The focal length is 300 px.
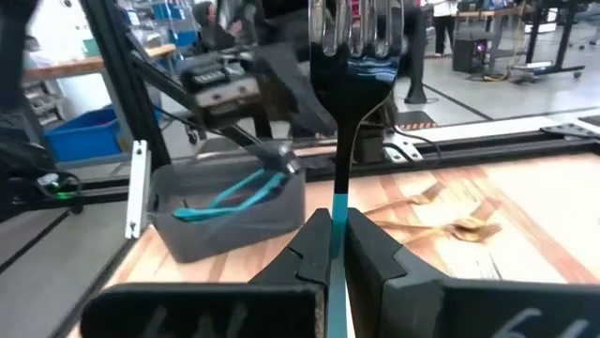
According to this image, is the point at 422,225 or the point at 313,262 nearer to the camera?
the point at 313,262

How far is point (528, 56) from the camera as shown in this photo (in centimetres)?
417.6

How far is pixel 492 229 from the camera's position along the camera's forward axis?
1.211ft

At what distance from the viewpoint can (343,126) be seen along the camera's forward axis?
95 millimetres

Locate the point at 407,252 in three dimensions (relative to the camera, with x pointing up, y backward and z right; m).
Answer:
(-0.020, -0.073, 0.025)

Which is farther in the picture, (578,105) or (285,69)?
(578,105)

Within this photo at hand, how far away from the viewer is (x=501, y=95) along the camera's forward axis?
341.9 cm

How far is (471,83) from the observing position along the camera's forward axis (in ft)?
13.103

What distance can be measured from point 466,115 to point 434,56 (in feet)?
7.186

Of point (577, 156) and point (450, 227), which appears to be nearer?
point (450, 227)

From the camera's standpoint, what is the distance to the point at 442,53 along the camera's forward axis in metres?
4.697

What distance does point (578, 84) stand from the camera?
341.5 cm

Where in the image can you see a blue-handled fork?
[349, 112]

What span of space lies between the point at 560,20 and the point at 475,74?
1173 mm

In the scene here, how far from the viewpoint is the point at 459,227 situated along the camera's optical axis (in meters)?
0.380

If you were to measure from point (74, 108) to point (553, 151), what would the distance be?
166.73 inches

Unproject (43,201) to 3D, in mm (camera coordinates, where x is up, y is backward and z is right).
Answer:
(-55, -535, -463)

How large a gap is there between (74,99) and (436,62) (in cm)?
521.0
